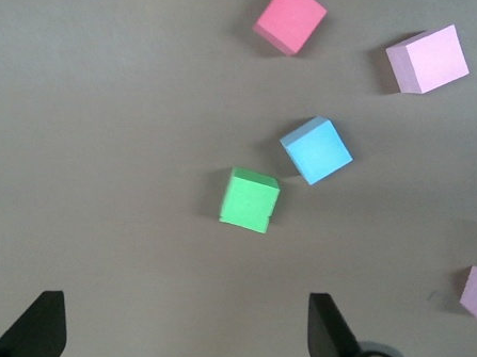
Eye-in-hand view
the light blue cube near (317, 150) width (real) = 62 mm.
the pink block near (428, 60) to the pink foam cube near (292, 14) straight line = 170 mm.
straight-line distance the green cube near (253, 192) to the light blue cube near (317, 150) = 94 mm.
